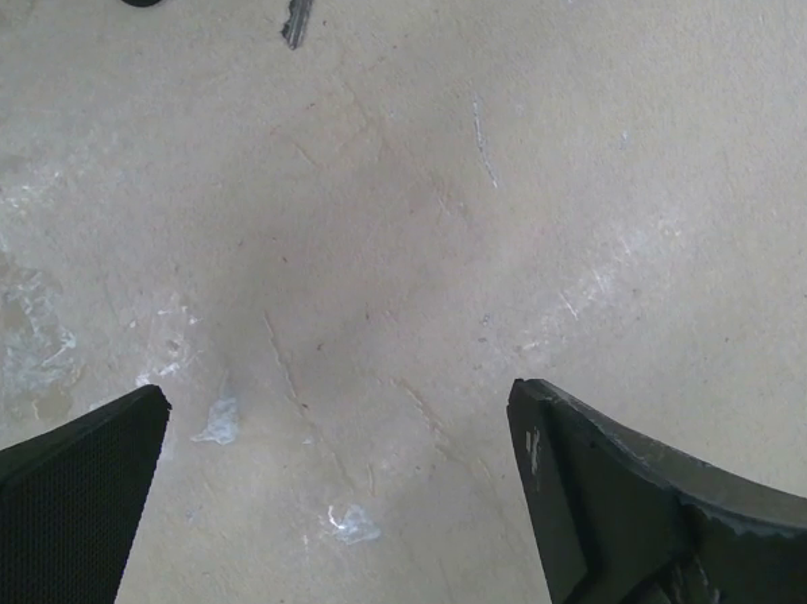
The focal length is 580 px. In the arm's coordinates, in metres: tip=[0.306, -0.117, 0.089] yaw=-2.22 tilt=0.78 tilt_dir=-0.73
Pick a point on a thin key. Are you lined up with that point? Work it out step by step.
Thin key: pixel (293, 26)
Where the gripper would land if lowered vertically: (337, 344)
Offset right in the picture ≈ -0.016 m
Offset up in the picture ≈ 0.119 m
Picture right, in the arm's axes = (cos(yaw), sin(yaw)) = (cos(-2.22), sin(-2.22)) = (-0.605, -0.797)
Picture up, in the arm's axes = (-sin(yaw), cos(yaw)) = (0.797, -0.605)
Move = offset right * picture right + offset up * picture up = -0.016 * (-0.605, -0.797) + 0.119 * (0.797, -0.605) = (0.105, -0.059) m
Target = tip + move = (0.306, -0.117) + (0.105, -0.059) = (0.411, -0.176) m
Length of the move = sqrt(0.105^2 + (-0.059)^2) = 0.120 m
Lined up (within 0.02 m)? 0.120 >= 0.02, so no
